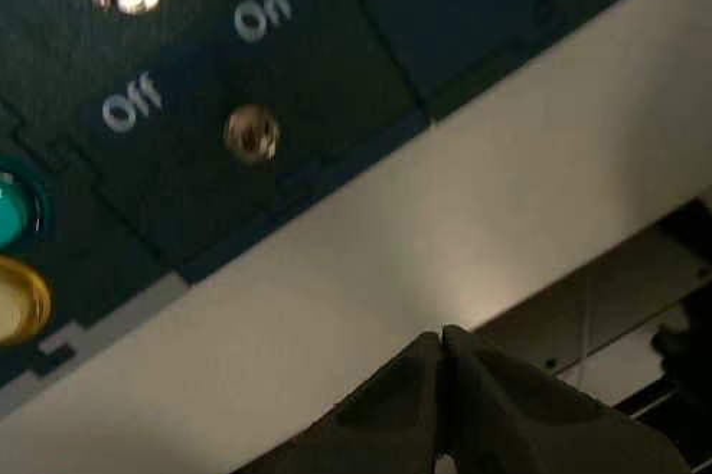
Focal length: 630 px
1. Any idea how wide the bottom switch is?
0.017m.
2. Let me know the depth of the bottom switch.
0.193m.
